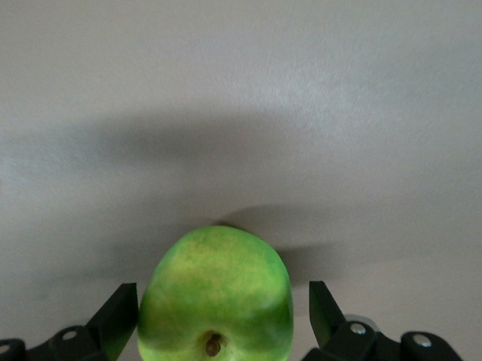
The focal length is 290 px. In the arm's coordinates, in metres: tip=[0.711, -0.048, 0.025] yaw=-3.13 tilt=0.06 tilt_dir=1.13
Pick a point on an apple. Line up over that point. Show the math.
Apple: pixel (216, 301)
Going straight down, the gripper lands at: (223, 287)
Offset right in the picture ≈ 0.000 m
Offset up in the picture ≈ 0.015 m (as if seen from straight overhead; perspective puts the point's pixel below the landing spot)
Picture right, in the arm's axes = (cos(yaw), sin(yaw)) = (cos(-3.13), sin(-3.13)) = (-1.000, -0.012)
Picture up, in the arm's axes = (-sin(yaw), cos(yaw)) = (0.012, -1.000)
Move = offset right · picture right + offset up · picture up = 0.000 · (-1.000, -0.012) + 0.015 · (0.012, -1.000) = (0.000, -0.015) m
New position = tip + move = (0.711, -0.048) + (0.000, -0.015) = (0.711, -0.063) m
Distance to move = √(0.000² + (-0.015)²) = 0.015 m
Already lined up (within 0.02 m)? 0.015 < 0.02, so yes
